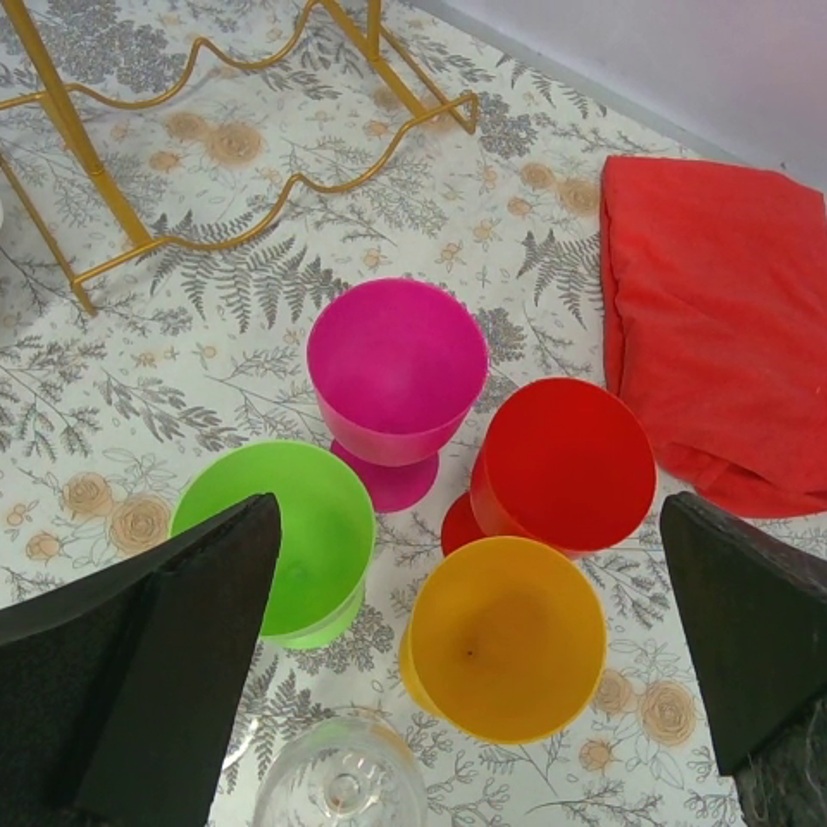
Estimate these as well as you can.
Input: farther from the fingertips — the green bowl at (328,521) or the pink cup?
Output: pink cup
Input: Going by the photo, to move the red cloth at (727,348) to where the green bowl at (328,521) is, would you go right or left?
Output: left
Input: Hey, in this wrist-cam shot, is the green bowl at (328,521) down or up from the red cloth at (727,348)?
Output: down
Input: From the camera's viewpoint, does the red cloth at (727,348) sit closer or farther than the green bowl at (328,521)?
Output: farther
